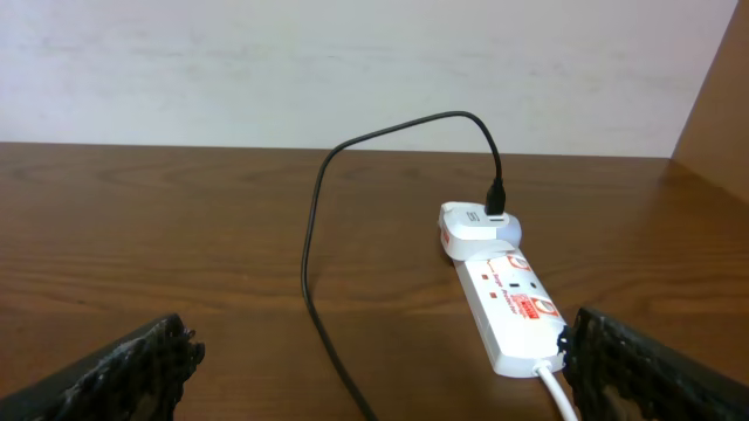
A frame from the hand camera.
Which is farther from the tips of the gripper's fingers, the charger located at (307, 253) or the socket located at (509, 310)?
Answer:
the charger
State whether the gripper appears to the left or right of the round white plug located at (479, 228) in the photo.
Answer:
left
